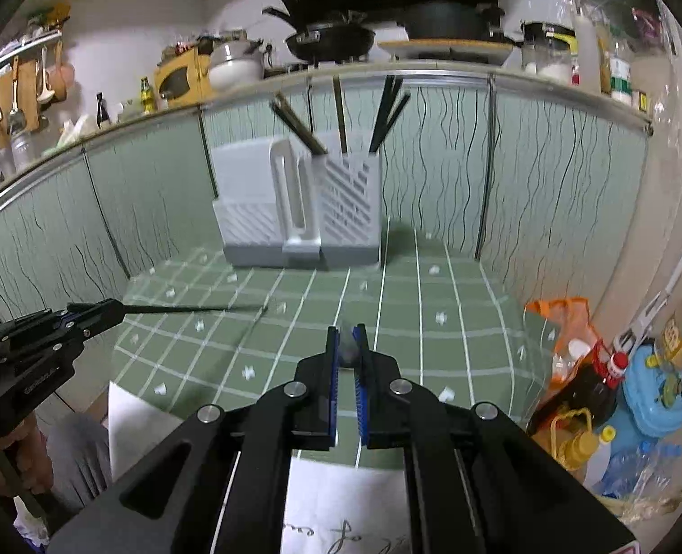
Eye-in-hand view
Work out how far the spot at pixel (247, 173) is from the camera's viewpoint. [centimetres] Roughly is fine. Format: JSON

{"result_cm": 35}

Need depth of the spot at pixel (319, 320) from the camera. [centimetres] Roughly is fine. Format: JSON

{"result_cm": 32}

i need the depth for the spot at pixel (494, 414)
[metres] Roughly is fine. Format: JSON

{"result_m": 0.06}

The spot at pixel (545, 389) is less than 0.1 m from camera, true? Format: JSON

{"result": false}

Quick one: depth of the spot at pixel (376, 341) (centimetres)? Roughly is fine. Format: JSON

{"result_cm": 29}

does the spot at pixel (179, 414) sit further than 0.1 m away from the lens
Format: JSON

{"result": true}

